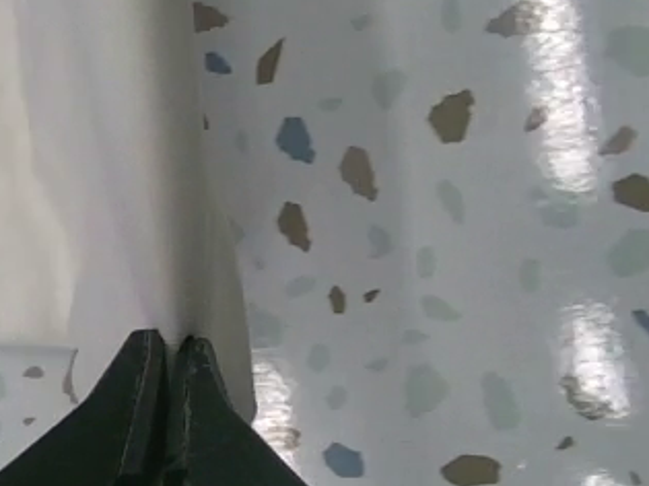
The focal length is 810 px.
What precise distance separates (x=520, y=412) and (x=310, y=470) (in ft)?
0.259

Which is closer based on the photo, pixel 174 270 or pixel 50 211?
pixel 174 270

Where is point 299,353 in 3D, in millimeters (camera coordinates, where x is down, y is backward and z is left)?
(41, -304, 10)

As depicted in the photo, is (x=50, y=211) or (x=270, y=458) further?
(x=50, y=211)

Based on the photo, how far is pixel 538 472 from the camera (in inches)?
11.78

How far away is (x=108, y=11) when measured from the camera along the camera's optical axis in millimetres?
149

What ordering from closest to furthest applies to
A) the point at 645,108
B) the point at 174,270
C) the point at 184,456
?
1. the point at 184,456
2. the point at 174,270
3. the point at 645,108

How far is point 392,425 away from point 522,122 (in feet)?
0.389

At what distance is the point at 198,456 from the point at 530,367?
22.6cm

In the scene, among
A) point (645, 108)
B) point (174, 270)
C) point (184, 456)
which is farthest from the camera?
point (645, 108)

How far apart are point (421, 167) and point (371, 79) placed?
0.121ft

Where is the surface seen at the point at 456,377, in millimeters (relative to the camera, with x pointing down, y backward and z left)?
(48, -300, -47)

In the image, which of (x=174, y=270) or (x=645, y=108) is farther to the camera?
(x=645, y=108)

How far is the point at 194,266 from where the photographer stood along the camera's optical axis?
14.9 centimetres

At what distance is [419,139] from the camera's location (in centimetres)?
29.7

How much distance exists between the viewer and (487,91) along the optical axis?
0.294 meters

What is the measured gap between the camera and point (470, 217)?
297mm

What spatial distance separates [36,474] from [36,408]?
0.825 ft

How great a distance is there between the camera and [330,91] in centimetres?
29.8

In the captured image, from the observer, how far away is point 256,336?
0.999ft

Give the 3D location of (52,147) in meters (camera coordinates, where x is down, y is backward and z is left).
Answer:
(-0.035, -0.285, 0.100)

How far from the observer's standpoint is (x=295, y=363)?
30.4cm

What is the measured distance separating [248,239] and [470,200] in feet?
0.269
